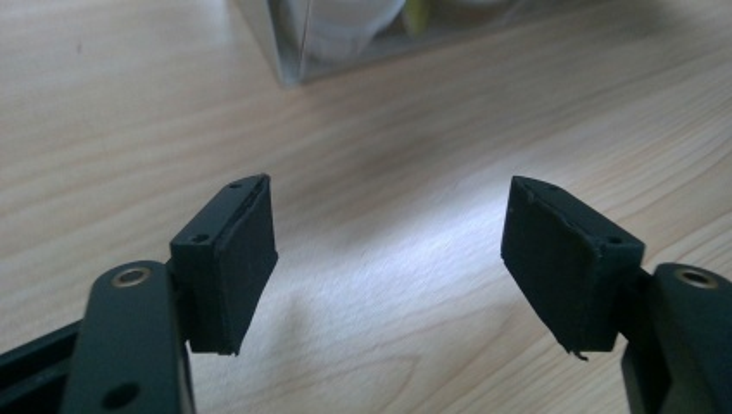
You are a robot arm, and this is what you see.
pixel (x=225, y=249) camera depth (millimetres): 67
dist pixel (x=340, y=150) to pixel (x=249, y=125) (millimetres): 44
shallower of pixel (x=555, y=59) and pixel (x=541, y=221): pixel (x=541, y=221)
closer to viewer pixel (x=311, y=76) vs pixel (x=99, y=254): pixel (x=99, y=254)
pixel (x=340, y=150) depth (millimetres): 165
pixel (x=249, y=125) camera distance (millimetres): 170
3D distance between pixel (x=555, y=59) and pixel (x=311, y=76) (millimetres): 134
